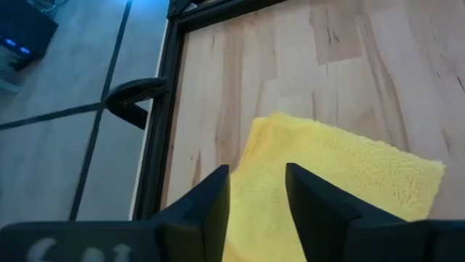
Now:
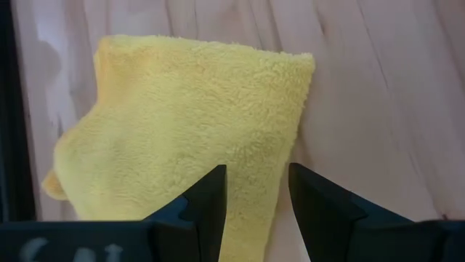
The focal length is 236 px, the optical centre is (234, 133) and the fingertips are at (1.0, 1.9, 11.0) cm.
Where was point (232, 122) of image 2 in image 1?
[379, 198]
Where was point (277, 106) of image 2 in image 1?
[417, 195]
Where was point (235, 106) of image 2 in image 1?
[382, 186]
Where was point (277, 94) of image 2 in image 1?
[418, 186]
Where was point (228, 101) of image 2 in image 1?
[375, 181]
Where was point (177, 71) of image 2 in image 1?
[330, 149]
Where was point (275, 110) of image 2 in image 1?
[416, 198]
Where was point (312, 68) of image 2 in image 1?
[442, 173]
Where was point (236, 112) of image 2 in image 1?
[383, 191]
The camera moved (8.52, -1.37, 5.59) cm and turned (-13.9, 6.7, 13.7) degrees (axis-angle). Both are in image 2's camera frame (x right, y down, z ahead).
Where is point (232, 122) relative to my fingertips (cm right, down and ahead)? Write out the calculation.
In image 1: (379, 198)
Lens distortion: small
Without the rotation = (379, 198) rotated by (13.9, -6.7, -13.7) degrees = (345, 108)
Parallax in x = 345 - 232 = 113 px
Pixels from centre = 345 - 234 = 111 px
Depth = (focal length * move right - pixels from centre * move ahead) / parallax = (236 * 8.52 - 111 * 5.59) / 113 = (2010.72 - 620.49) / 113 = 1390.23 / 113 = 12.3 cm
Right of the camera = (x - centre x) * depth / focal length = (232 - 234) * 12.3 / 236 = -0.1 cm
Down from the camera = (y - centre y) * depth / focal length = (122 - 133) * 12.3 / 236 = -0.6 cm
From the fingertips = (right, down, depth) - fingertips = (-0.1, -0.6, 12.3) - (1.0, 1.9, 11.0) = (-1.1, -2.5, 1.3) cm
Is that point where the fingertips would close? no
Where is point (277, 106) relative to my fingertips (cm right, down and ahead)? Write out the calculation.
In image 1: (417, 195)
Lens distortion: small
Without the rotation = (417, 195) rotated by (13.9, -6.7, -13.7) degrees = (377, 97)
Parallax in x = 377 - 277 = 100 px
Pixels from centre = 377 - 234 = 143 px
Depth = (focal length * move right - pixels from centre * move ahead) / parallax = (236 * 8.52 - 143 * 5.59) / 100 = (2010.72 - 799.37) / 100 = 1211.35 / 100 = 12.1 cm
Right of the camera = (x - centre x) * depth / focal length = (277 - 234) * 12.1 / 236 = 2.2 cm
Down from the camera = (y - centre y) * depth / focal length = (106 - 133) * 12.1 / 236 = -1.4 cm
From the fingertips = (right, down, depth) - fingertips = (2.2, -1.4, 12.1) - (1.0, 1.9, 11.0) = (1.2, -3.3, 1.1) cm
Is that point where the fingertips would close? no
